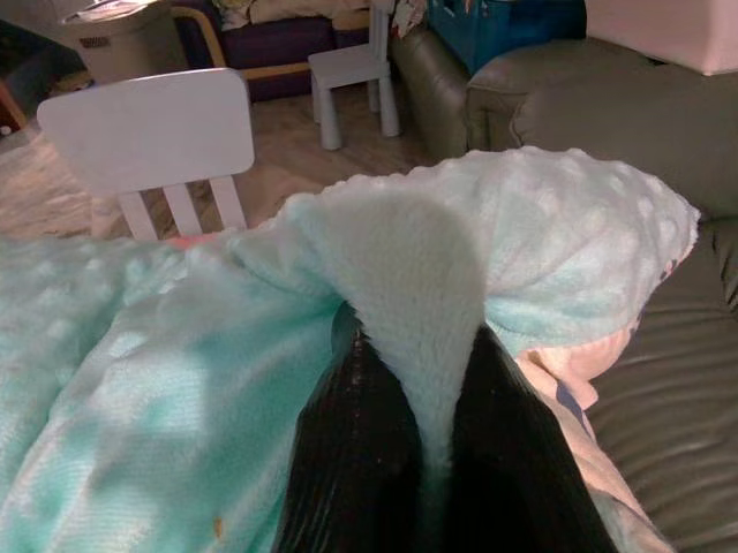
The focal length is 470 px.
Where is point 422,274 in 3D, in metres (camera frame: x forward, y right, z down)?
(0.069, 0.008, 0.000)

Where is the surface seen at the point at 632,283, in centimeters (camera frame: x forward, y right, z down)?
(11.9, 6.6, 0.2)

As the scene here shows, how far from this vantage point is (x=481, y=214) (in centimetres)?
9.6

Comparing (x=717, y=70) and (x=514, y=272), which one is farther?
(x=717, y=70)

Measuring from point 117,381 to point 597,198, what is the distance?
0.118m

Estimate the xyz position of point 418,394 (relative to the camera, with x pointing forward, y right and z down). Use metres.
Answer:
(0.063, 0.006, 0.016)

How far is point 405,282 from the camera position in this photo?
0.069 m

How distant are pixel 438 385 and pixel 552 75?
87.5 cm

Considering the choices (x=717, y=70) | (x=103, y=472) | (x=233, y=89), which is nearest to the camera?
(x=103, y=472)

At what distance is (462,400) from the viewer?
0.203 ft

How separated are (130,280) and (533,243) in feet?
0.394

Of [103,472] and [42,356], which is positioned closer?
[103,472]

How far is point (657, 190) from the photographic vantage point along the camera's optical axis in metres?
0.141

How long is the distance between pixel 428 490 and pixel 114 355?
0.083m

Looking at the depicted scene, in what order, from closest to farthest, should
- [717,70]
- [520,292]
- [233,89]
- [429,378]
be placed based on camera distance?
[429,378] < [520,292] < [717,70] < [233,89]

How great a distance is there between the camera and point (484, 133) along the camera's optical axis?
0.990 m

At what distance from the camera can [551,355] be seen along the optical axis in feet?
0.395

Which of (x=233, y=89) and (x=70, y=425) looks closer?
(x=70, y=425)

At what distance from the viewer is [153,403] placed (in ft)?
0.300

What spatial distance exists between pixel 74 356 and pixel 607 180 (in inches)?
5.84

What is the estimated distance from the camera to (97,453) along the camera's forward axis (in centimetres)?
8.6

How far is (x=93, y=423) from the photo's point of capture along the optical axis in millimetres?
91

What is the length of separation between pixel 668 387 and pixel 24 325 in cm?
56.1
